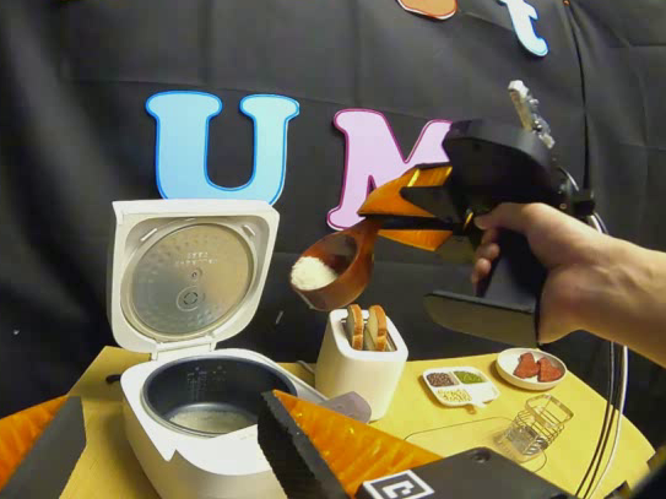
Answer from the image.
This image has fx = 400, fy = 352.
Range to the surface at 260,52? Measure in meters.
0.754 meters from the camera.
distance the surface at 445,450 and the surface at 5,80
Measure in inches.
Just about 47.4 inches.
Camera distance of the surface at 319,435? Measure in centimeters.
Somewhere near 11.7 centimeters.
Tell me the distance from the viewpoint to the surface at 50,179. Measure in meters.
Estimated at 0.651 meters.
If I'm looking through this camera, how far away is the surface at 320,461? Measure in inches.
I'd say 4.0 inches.
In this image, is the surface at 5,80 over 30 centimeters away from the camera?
Yes
